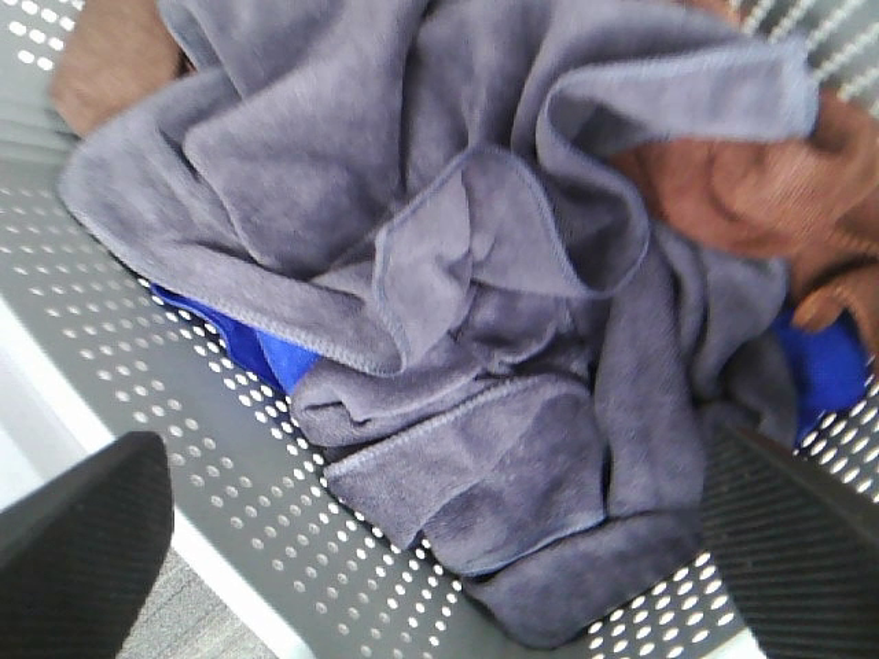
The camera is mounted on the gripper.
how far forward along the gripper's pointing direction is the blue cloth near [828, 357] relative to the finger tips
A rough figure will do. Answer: Approx. 12 centimetres
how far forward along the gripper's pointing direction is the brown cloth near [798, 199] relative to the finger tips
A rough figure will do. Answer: Approx. 12 centimetres
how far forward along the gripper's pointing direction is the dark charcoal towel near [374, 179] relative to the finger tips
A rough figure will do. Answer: Approx. 20 centimetres
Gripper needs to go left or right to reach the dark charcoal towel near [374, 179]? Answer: Left
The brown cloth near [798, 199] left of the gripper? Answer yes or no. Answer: No
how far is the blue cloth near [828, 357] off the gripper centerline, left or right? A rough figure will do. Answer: Right by 15 centimetres
